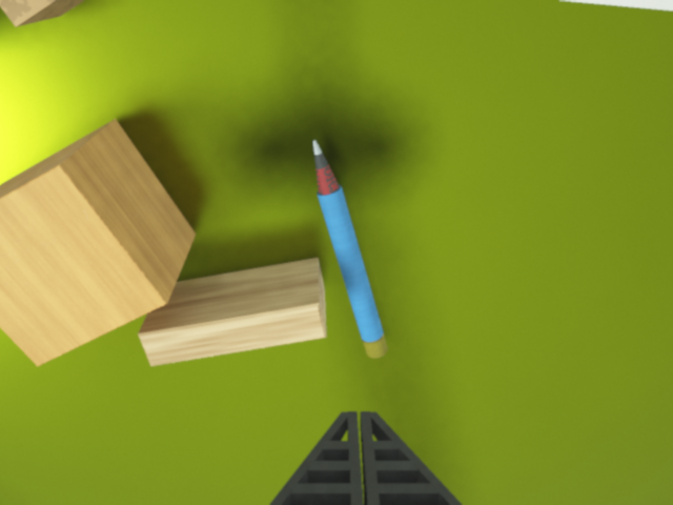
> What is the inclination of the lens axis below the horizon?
roughly 63°
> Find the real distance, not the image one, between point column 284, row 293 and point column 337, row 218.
roughly 34 millimetres
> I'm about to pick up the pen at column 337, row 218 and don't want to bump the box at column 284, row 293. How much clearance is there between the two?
roughly 8 millimetres
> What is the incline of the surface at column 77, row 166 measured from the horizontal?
roughly 90°
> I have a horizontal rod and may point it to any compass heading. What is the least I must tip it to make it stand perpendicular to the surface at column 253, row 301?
roughly 0°
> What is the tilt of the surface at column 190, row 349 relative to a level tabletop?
roughly 0°
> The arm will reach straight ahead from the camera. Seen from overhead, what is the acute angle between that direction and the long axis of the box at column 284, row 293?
roughly 85°
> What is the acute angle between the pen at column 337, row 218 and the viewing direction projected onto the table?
roughly 11°
